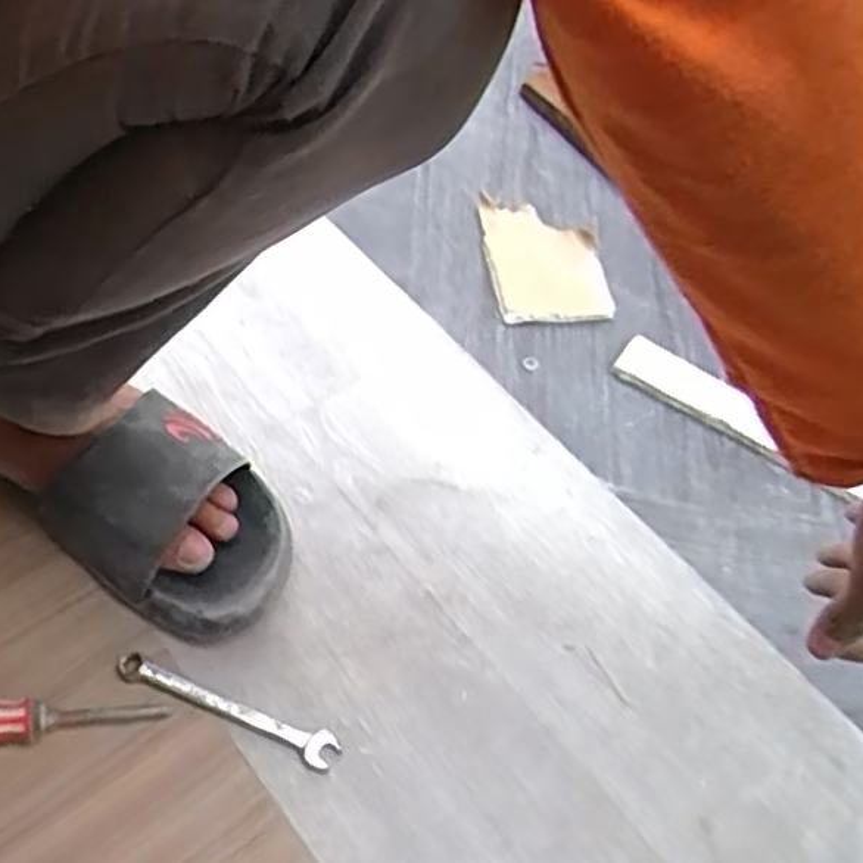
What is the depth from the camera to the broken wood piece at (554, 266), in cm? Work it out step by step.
Edge pixels: (480, 193), (612, 318)
Real size parallel to the image plane ≈ 14.4 cm
Size in the image = √((612 − 480)² + (318 − 193)²) = 182 px
Focal length ≈ 930 px
Depth = focal length × real size ÷ size in the image = 930 × 14.4 ÷ 182 = 73.6 cm
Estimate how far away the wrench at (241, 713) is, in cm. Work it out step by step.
Edge pixels: (126, 654), (337, 754)
Real size parallel to the image plane ≈ 13.7 cm
Size in the image = √((337 − 126)² + (754 − 654)²) = 233 px
Depth = focal length × real size ÷ size in the image = 930 × 13.7 ÷ 233 = 54.7 cm
